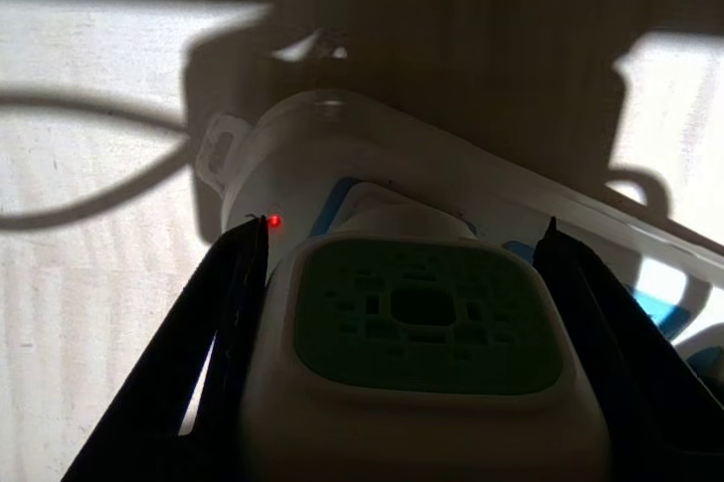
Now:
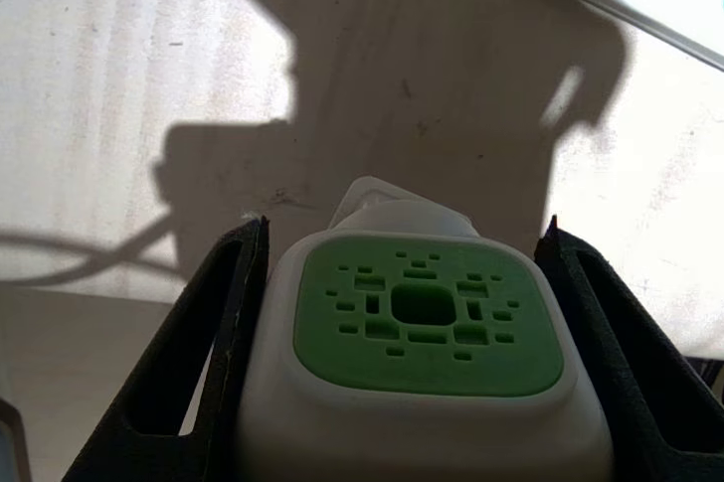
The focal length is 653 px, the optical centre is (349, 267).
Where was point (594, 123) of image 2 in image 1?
hidden
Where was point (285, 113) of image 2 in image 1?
hidden
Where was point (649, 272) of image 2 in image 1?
hidden
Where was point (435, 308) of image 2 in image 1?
on the gripper
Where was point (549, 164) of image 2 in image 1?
hidden
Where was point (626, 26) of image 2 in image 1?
hidden
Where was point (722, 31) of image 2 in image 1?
hidden
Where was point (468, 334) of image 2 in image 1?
on the gripper
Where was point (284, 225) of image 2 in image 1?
hidden
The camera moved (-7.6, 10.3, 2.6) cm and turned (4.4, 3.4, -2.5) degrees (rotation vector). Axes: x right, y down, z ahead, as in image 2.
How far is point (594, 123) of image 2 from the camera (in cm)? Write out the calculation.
In image 1: hidden, so can't triangulate
Estimated depth ≈ 19.9 cm
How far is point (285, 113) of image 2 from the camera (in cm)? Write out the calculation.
In image 1: hidden, so can't triangulate
Estimated depth ≈ 19.7 cm
